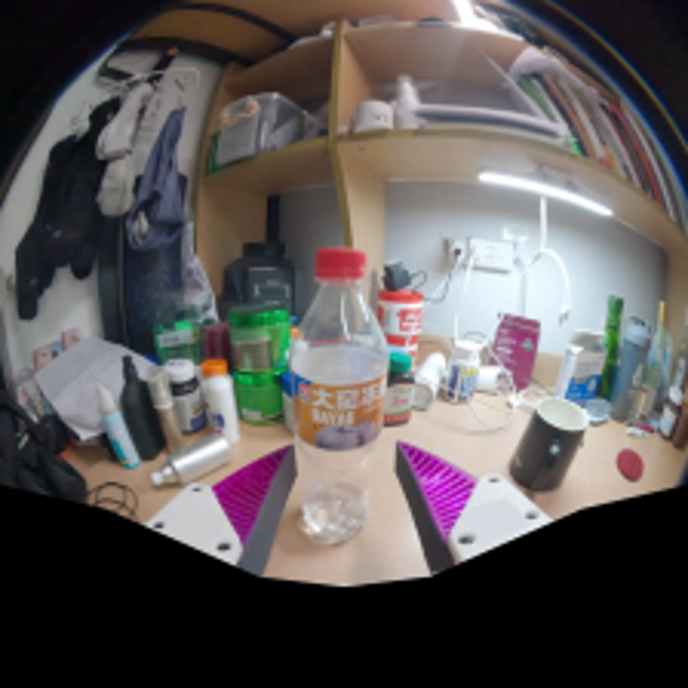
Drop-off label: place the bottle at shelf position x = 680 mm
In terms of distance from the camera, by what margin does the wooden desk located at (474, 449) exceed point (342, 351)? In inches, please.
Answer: 8.0 inches
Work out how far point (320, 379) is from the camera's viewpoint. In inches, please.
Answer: 5.6 inches
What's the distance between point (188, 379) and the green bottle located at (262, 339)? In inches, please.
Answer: 5.0 inches
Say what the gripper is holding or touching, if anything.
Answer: Nothing clearly; a bottle stands between its fingers
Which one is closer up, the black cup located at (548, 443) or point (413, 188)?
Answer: the black cup located at (548, 443)
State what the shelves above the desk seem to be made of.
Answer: Wood
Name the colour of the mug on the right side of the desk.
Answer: Black
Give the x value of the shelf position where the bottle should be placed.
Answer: 680 mm
